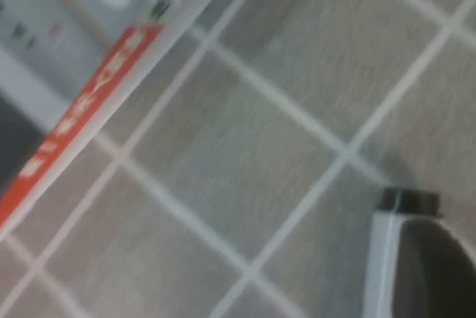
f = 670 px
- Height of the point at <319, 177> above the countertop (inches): 0.0
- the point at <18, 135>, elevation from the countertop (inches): 0.8
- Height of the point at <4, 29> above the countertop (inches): 0.8
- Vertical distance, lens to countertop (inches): 7.0
